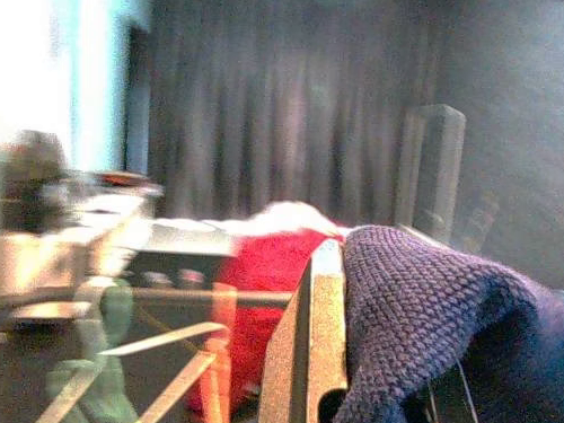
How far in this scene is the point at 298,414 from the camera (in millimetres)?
68

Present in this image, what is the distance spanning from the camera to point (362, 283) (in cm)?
7.7

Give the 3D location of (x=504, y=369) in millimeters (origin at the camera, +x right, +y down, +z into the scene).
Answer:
(36, 26, 73)

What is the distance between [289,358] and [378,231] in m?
0.031

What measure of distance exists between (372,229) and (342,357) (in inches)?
1.27

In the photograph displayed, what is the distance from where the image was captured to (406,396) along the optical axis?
0.060 m

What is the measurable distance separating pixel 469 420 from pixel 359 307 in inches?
0.86

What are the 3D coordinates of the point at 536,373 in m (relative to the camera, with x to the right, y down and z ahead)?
(0.041, 0.026, 0.072)

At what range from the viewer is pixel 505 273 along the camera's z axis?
0.218ft

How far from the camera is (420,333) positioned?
6.1 centimetres

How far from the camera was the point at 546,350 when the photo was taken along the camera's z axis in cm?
7.0

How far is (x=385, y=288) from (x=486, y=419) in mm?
33

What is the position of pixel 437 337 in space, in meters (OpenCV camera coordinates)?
(0.021, 0.017, 0.060)

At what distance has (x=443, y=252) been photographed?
0.073 m

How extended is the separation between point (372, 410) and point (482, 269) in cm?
2.6

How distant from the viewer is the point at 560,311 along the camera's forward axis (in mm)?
72

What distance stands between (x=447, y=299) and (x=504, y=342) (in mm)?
15

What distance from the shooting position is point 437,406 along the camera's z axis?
0.064 m
